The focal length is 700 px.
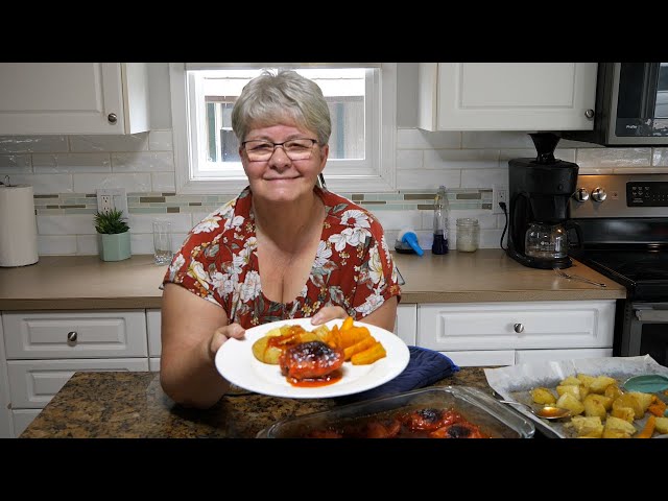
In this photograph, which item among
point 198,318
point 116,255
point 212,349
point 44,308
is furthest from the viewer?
point 116,255

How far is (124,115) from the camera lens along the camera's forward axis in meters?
2.68

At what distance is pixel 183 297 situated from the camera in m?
1.52

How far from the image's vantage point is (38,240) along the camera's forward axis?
3.10 metres

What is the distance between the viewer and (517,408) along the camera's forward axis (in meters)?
1.25

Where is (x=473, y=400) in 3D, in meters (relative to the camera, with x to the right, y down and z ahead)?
(0.24, 0.25, 1.19)

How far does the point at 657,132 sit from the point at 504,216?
2.51 feet

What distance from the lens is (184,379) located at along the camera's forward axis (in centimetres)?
130

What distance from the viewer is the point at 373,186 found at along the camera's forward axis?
3.12 m

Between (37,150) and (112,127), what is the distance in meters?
0.56

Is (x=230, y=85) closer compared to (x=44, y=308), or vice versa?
(x=44, y=308)

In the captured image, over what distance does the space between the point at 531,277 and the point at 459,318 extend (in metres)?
0.36

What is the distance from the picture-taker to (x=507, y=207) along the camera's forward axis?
316 centimetres

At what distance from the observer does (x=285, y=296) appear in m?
1.68

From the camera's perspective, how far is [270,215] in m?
1.69

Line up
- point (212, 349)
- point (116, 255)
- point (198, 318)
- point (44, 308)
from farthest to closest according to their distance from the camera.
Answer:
point (116, 255) → point (44, 308) → point (198, 318) → point (212, 349)

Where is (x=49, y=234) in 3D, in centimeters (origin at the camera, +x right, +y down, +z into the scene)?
(-126, -7, 310)

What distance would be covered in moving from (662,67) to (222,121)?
180cm

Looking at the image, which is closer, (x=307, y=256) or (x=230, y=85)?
(x=307, y=256)

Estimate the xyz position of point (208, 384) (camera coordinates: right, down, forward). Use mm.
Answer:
(-234, 249, 1303)

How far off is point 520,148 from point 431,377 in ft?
6.33

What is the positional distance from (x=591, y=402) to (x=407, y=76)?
6.75 ft

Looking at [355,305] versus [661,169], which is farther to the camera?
[661,169]
